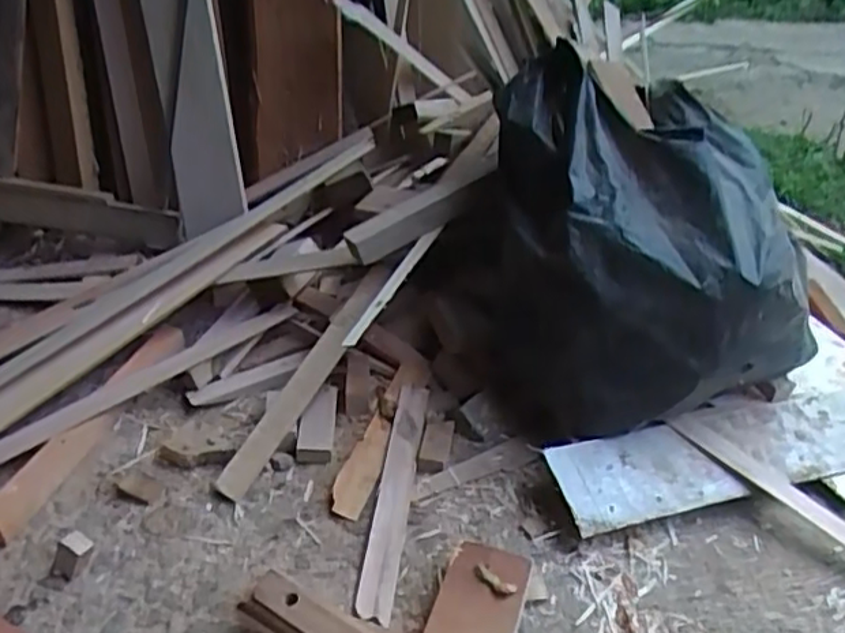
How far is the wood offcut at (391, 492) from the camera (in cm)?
66.7
